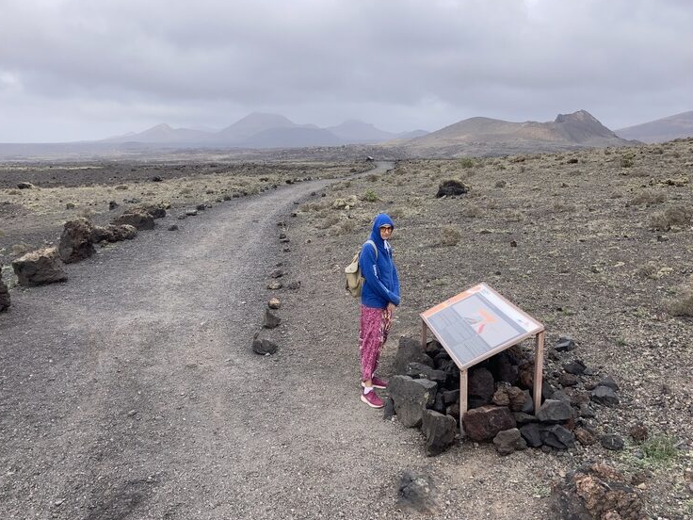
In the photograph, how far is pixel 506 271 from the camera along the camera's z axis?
11.0 meters

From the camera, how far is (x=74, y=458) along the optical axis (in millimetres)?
5577

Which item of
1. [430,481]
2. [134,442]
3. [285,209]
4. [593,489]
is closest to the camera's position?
[593,489]

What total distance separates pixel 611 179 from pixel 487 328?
20248 millimetres

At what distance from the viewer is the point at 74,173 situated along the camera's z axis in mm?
64151

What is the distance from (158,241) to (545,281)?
13071 millimetres

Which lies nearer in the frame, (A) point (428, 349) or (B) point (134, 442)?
(B) point (134, 442)

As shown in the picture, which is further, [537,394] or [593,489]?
[537,394]

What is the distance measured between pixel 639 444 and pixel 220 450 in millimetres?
4488

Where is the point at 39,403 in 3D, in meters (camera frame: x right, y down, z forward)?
(-4.22, 1.97, 6.70)

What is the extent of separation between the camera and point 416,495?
4690 millimetres

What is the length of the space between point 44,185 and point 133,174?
14071 millimetres

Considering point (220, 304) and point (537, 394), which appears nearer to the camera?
point (537, 394)

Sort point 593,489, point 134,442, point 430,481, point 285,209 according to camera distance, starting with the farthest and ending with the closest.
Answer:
1. point 285,209
2. point 134,442
3. point 430,481
4. point 593,489

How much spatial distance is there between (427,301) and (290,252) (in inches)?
267

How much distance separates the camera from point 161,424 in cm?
622

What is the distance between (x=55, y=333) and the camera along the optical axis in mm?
9104

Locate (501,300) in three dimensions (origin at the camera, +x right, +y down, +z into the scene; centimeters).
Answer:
(180, 46, 576)

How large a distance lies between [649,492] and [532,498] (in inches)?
39.0

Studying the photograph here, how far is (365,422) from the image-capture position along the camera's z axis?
6.04 metres

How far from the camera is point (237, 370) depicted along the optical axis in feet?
25.1

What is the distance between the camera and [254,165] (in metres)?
79.5

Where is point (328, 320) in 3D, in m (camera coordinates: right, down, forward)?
(-0.36, 1.17, 9.52)
